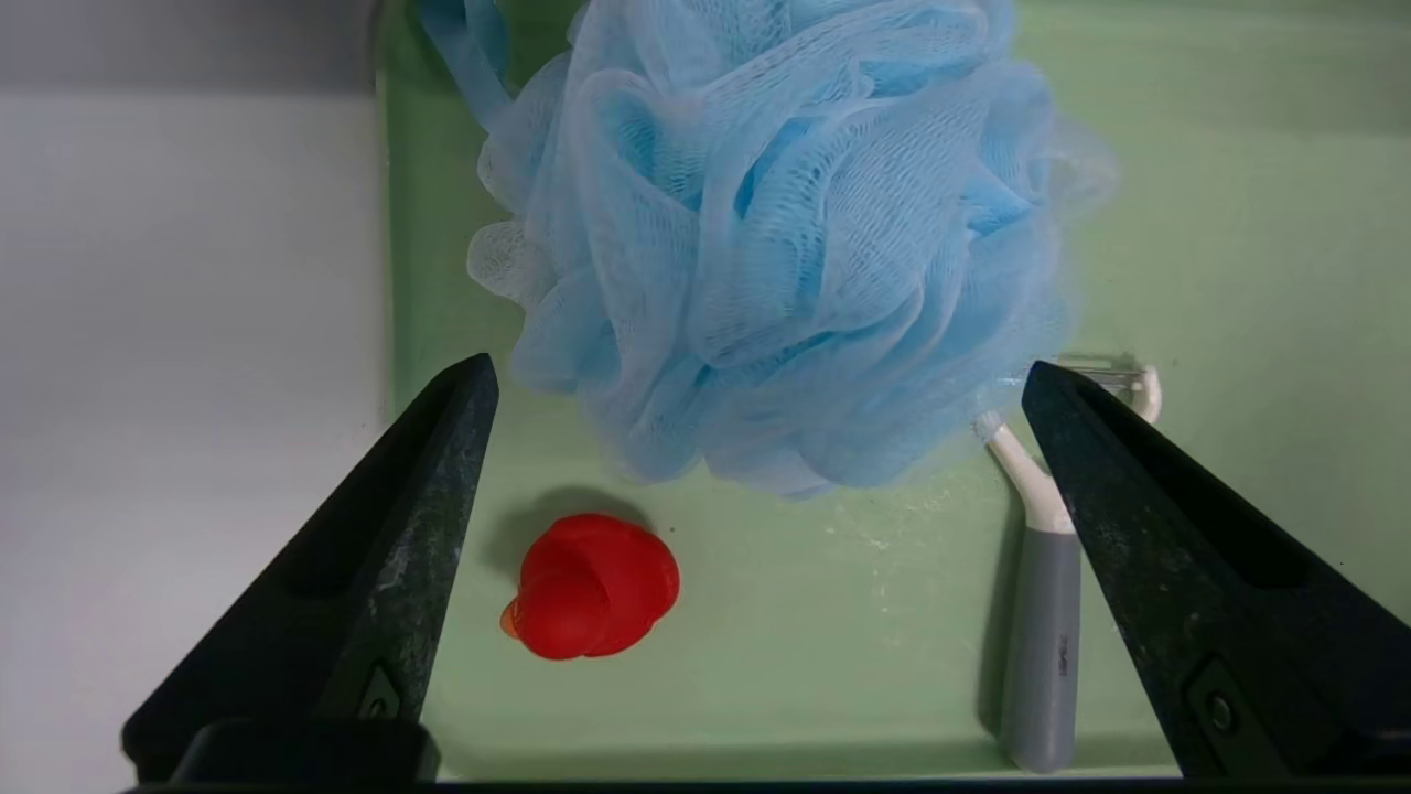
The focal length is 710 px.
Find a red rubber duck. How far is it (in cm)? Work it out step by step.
Location: (600, 577)
Endpoints: (568, 659), (622, 520)
Apparent span = sqrt((622 - 568)^2 + (659 - 520)^2) = 149 px
Physical span: about 4.3 cm
Depth = focal length * physical span / apparent span = 710 * 4.3 / 149 = 20.5 cm
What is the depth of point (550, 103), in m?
0.147
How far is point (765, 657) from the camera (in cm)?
24.8
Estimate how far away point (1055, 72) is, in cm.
23.3
